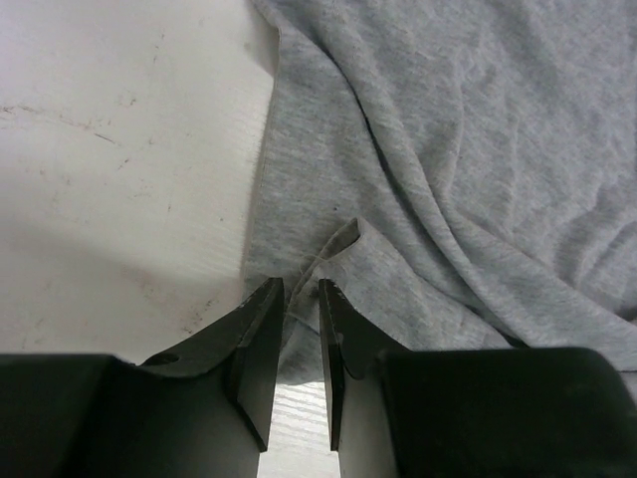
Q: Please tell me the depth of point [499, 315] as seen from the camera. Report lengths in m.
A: Roughly 0.17m from the viewpoint.
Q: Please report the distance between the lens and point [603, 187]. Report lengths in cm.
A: Maybe 21cm.
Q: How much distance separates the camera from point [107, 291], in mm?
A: Maybe 143mm.
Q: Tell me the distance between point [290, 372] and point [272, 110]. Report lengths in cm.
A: About 11cm, straight-line.
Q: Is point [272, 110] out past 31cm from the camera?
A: No.
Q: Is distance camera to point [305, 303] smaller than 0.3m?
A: Yes.
